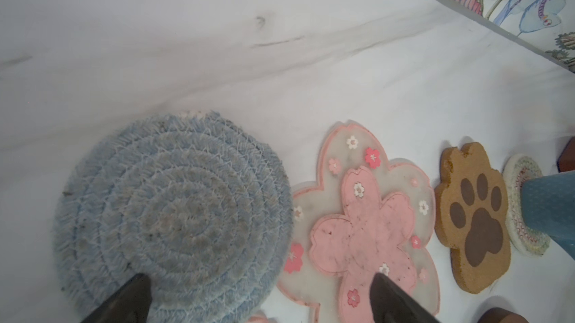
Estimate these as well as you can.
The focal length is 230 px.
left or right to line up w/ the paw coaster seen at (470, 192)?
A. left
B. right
B
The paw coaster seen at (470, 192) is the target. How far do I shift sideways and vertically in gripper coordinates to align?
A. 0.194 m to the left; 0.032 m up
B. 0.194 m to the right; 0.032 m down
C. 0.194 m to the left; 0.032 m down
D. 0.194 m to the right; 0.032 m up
B
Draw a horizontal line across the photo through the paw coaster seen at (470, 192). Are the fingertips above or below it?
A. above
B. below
B
